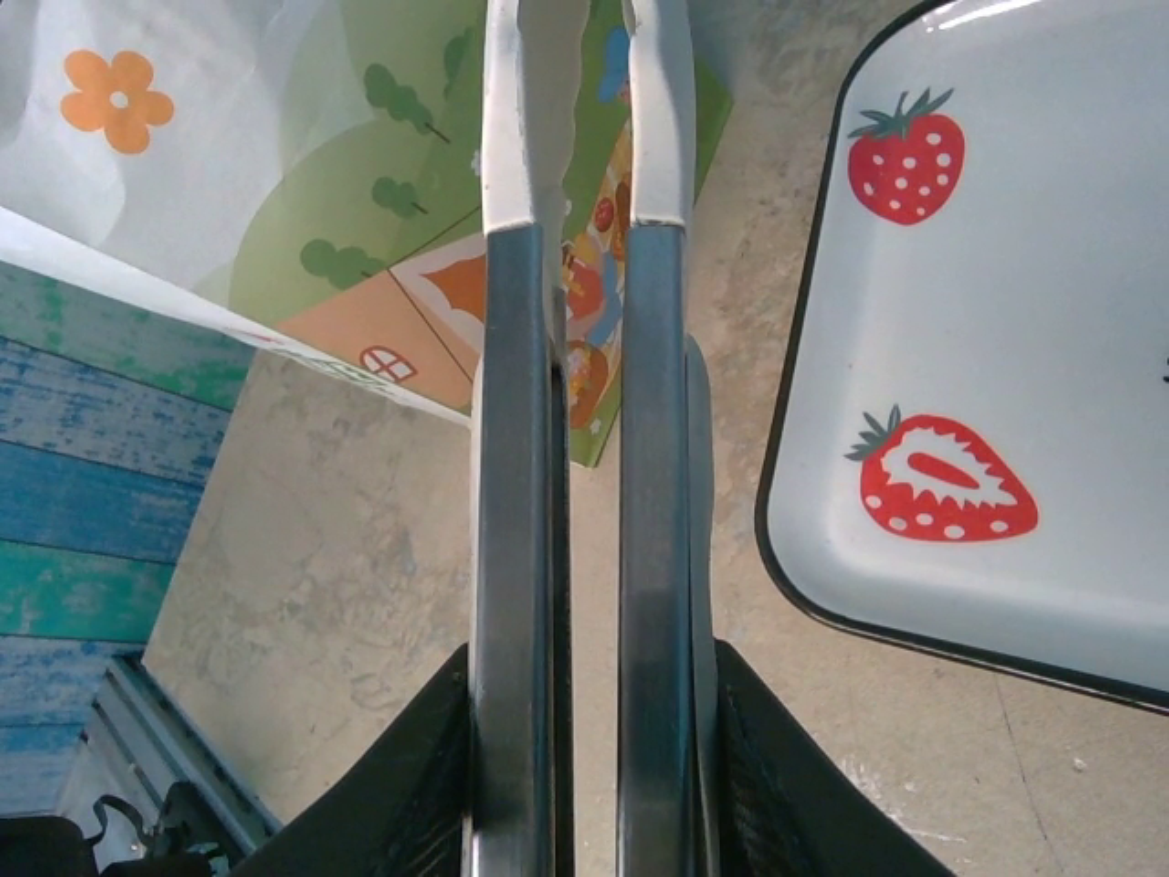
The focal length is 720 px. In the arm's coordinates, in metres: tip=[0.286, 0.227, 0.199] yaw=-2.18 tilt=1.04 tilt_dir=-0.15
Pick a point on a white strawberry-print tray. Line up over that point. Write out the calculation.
White strawberry-print tray: pixel (963, 492)
Where the gripper would land: (952, 710)
Offset right in the picture ≈ 0.018 m
Offset up in the picture ≈ 0.071 m
Picture right, in the arm's axes = (cos(yaw), sin(yaw)) = (cos(-2.18), sin(-2.18)) = (-0.572, -0.820)
Picture up, in the arm's axes = (-sin(yaw), cos(yaw)) = (0.820, -0.572)
Move = offset right × picture right + offset up × picture up = 0.018 × (-0.572, -0.820) + 0.071 × (0.820, -0.572) = (0.048, -0.055) m
Goal = tip + move = (0.286, 0.227) + (0.048, -0.055) = (0.334, 0.172) m
Length of the move = √(0.048² + (-0.055)²) = 0.073 m
Lined up before moving (within 0.02 m)? 0.073 ≥ 0.02, so no
